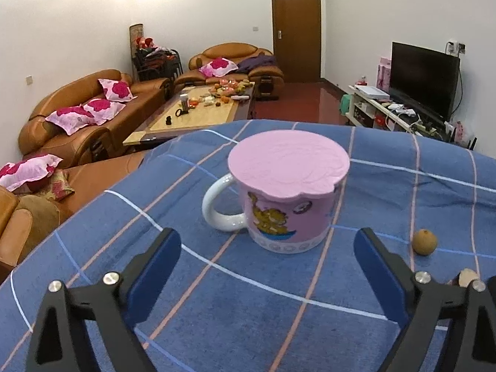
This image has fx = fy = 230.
**To get to the pink cartoon mug, what vertical direction in the photo does the blue checked cloth at (227, 326) need to move in?**
up

**Is the pink cartoon mug too wide for a parallel gripper with a 20 centimetres stroke? Answer yes or no.**
No

